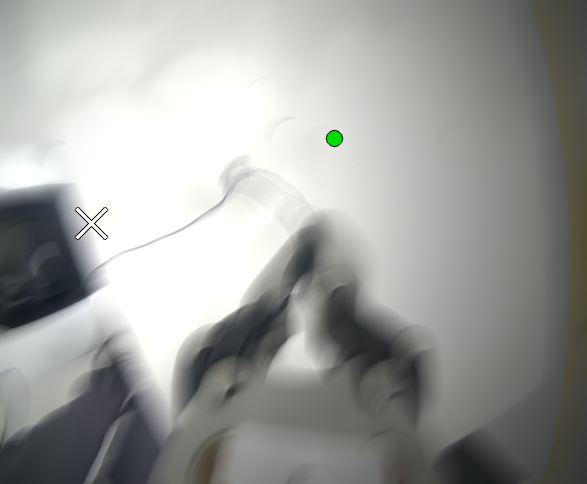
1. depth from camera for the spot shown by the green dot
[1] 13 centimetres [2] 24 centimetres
2
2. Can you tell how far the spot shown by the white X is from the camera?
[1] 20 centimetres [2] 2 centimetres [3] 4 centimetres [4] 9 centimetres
1
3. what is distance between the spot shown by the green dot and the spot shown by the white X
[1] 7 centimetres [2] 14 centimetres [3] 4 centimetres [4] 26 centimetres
4
